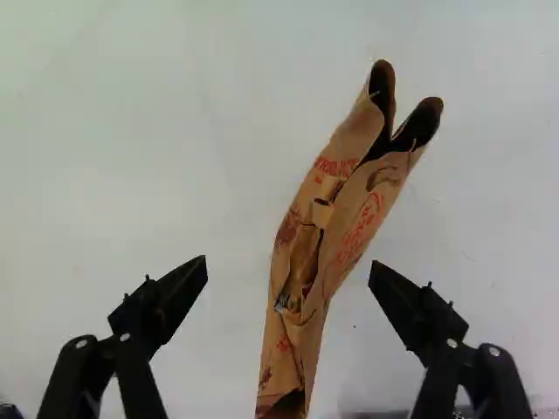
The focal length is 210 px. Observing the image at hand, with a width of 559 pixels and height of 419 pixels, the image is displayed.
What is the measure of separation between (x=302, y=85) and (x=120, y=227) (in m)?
0.620

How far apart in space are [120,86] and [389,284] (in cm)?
72.9

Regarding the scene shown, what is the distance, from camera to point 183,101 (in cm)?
49.9

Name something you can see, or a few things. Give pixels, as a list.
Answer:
- paper bag (302, 253)

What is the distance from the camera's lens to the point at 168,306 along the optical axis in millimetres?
125

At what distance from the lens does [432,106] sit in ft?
0.498

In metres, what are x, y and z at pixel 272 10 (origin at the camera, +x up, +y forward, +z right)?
(0.443, 0.434, -0.032)

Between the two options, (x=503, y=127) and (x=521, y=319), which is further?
(x=521, y=319)

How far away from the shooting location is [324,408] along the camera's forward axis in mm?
608

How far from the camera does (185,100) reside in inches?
19.59

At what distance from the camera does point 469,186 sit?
437 mm

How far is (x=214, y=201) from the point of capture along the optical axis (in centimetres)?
53.4

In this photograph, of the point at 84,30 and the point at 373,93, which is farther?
the point at 84,30

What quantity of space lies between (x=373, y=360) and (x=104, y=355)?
63.3 cm

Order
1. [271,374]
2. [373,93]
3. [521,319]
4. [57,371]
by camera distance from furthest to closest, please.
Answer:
[521,319] → [271,374] → [373,93] → [57,371]

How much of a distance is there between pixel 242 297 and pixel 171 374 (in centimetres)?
40.4

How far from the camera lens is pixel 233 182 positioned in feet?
1.692

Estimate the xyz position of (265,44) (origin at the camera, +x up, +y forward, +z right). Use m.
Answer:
(0.380, 0.449, -0.048)
